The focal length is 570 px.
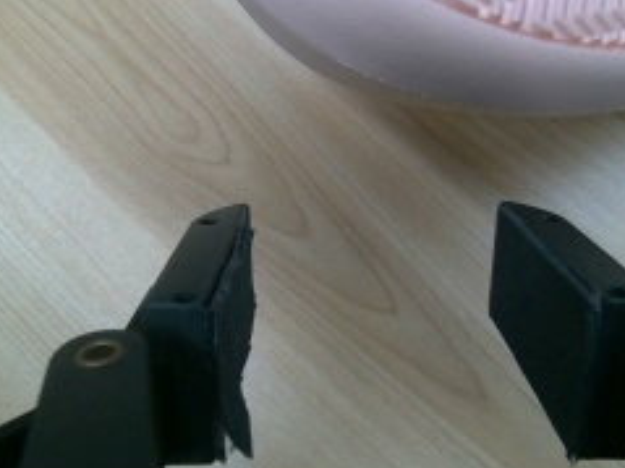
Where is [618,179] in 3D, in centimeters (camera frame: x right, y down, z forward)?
(10.6, -1.9, 19.3)

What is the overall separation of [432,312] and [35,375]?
0.433ft

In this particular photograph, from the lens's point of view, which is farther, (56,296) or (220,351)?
(56,296)

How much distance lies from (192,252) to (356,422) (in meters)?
0.116

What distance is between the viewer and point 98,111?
20.1 cm

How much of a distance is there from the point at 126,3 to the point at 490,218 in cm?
15.2

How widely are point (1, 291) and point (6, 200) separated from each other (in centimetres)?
3.1

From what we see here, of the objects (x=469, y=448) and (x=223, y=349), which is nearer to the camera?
(x=223, y=349)

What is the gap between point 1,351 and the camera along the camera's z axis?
19.1 centimetres

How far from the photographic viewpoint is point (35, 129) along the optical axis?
201mm

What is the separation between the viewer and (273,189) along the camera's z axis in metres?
0.196

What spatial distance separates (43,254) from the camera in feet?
0.639

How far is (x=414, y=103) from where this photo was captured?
0.384 ft

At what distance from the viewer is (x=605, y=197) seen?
19.3 centimetres

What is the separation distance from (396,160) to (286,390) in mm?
85

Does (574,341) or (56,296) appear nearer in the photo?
(574,341)

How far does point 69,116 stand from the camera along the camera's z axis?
7.91 inches

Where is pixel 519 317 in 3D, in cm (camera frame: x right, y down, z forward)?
(3.5, 1.4, 9.5)

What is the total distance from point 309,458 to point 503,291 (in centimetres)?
10.5

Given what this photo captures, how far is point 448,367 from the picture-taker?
0.612 feet

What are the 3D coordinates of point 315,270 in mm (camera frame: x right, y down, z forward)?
(1, 12, 192)
